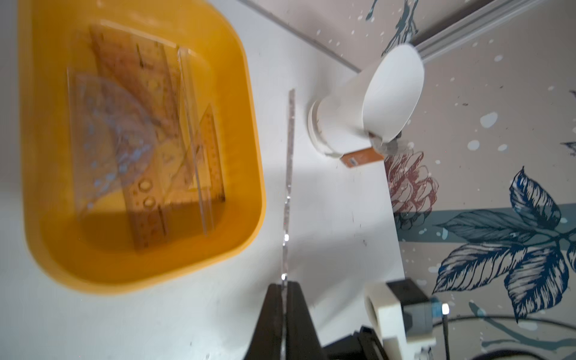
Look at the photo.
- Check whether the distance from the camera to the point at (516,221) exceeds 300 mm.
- Yep
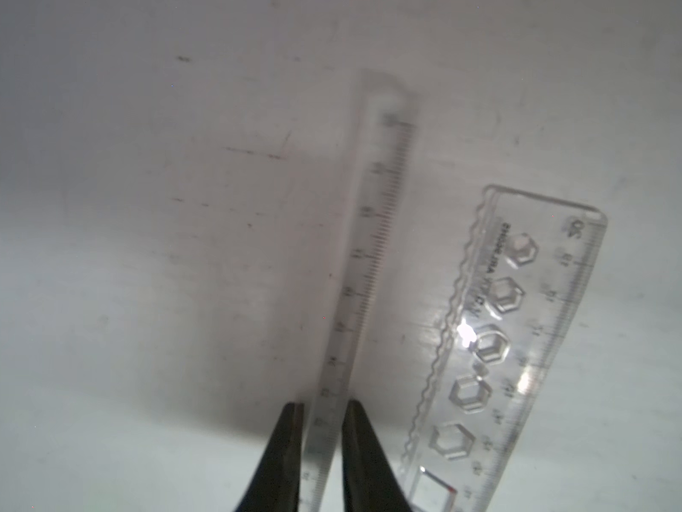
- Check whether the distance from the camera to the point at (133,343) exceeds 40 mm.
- Yep
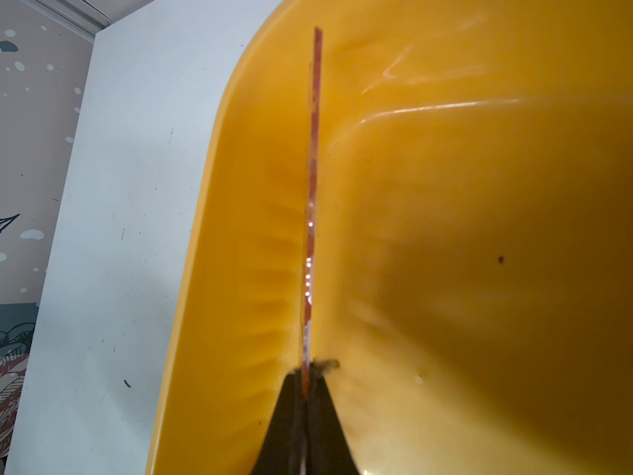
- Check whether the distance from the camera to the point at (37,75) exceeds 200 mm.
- Yep
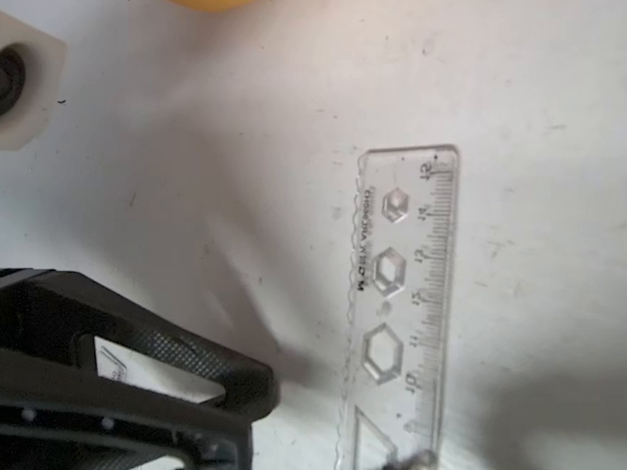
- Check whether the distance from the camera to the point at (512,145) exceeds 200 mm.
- Nope
